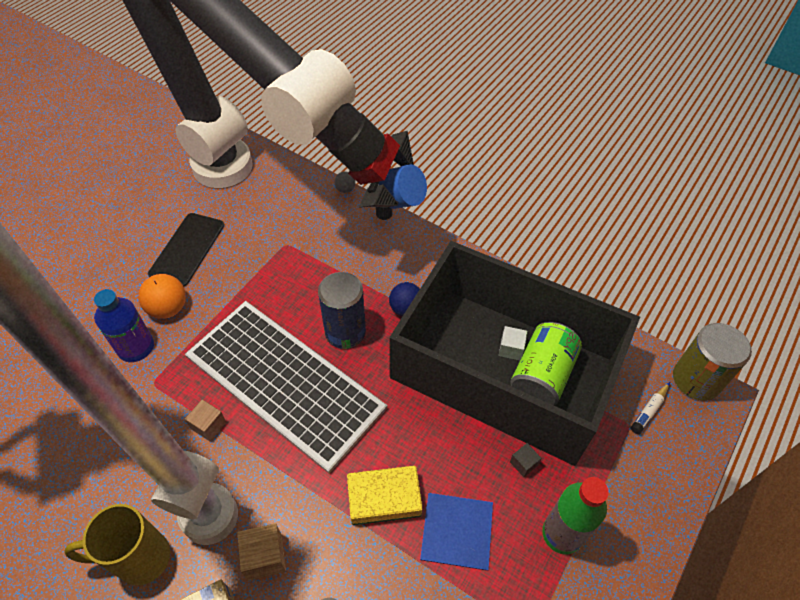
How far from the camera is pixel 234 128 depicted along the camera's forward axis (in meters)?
1.184

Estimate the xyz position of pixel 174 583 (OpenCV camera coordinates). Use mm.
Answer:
(-289, 364, 842)

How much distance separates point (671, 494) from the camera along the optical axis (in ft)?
2.995

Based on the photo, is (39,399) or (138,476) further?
(39,399)

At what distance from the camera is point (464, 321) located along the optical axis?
1070 millimetres

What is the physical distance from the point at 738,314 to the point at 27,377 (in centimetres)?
184.7

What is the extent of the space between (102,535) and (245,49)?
64.2 cm

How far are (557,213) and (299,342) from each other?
138.6 centimetres

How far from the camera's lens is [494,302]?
106.5cm

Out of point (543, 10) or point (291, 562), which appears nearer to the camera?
point (291, 562)

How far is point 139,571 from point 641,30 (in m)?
2.817

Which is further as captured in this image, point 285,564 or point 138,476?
point 138,476

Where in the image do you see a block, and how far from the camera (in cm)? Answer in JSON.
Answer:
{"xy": [512, 343], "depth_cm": 100.6}

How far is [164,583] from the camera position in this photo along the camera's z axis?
33.16 inches

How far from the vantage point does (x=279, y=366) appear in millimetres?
1004

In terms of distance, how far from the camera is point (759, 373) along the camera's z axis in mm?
1844

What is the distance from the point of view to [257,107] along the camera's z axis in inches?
97.83

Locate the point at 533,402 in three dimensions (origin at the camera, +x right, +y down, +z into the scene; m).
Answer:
(0.175, 0.134, 0.859)
